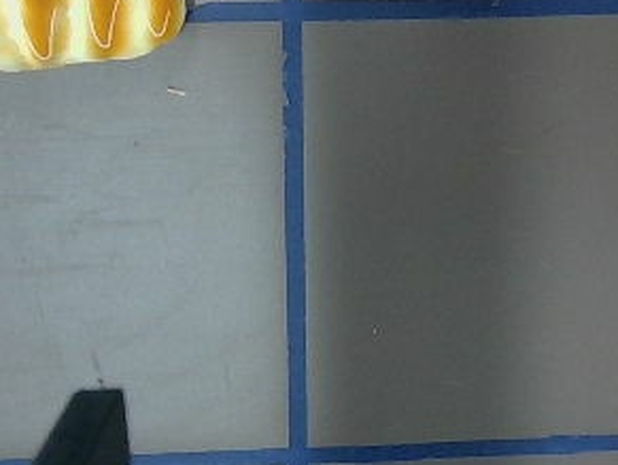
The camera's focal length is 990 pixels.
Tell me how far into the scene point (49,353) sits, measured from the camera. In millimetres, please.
Approx. 526 millimetres
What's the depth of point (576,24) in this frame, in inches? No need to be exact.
Approx. 19 inches
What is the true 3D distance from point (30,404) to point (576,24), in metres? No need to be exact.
Approx. 0.34 metres
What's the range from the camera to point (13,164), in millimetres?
Approx. 496 millimetres
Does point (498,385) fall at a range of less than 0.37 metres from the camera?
No
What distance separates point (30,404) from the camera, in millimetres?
Approx. 533 millimetres
